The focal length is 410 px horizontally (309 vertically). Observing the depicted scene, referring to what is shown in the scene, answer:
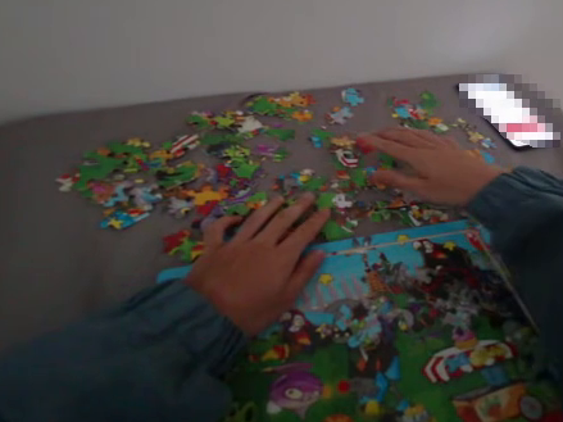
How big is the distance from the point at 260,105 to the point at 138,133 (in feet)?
0.451

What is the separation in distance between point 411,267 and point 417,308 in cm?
4.3

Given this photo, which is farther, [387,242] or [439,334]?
[387,242]

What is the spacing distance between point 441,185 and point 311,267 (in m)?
0.142

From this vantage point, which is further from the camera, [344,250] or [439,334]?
[344,250]

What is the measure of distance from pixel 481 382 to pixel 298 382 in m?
0.133

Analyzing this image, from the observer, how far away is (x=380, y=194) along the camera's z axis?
42.8 centimetres

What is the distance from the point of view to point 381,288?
377 mm

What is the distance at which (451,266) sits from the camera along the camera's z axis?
390 millimetres

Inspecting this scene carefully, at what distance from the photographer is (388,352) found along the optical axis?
348mm

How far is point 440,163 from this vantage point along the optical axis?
35.5 cm

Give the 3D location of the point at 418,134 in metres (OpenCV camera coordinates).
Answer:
(0.139, -0.099, 0.398)

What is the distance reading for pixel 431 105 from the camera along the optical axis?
0.503m

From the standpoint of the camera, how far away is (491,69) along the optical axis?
54.2cm

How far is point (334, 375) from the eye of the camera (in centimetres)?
34.2

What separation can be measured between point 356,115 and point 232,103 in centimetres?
15.2

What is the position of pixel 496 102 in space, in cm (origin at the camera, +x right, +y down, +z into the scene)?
(31.6, -20.5, 53.7)

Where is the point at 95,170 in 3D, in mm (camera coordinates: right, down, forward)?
(-168, -54, 424)

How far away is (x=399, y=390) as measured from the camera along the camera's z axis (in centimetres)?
33.5

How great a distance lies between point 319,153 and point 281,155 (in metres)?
0.041
